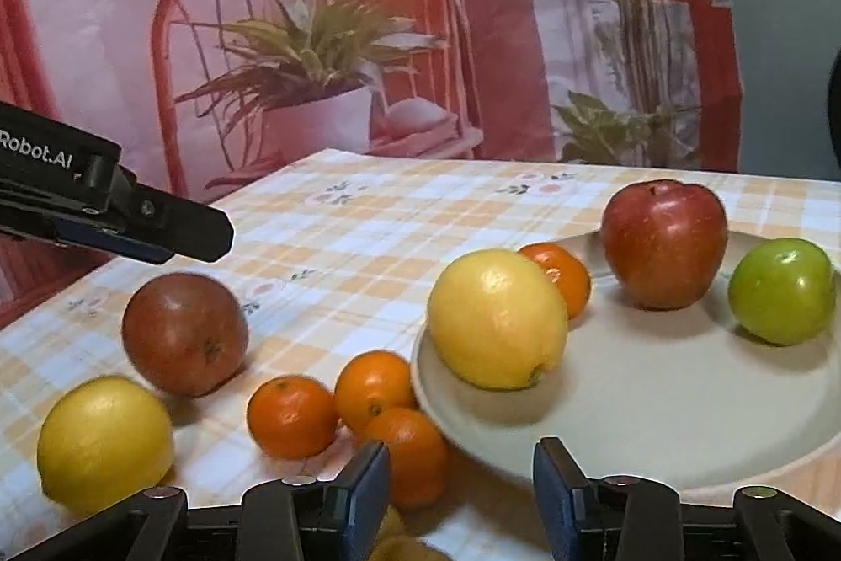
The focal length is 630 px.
If the robot pushed the red apple seen at 665,231 sideways toward the lemon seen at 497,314, would it push to the left or right, as seen by the camera? Answer: Left
Suppose the frame gets spun around a half turn. Would the green apple seen at 782,288 then be to the left or right of the lemon? Answer: Left
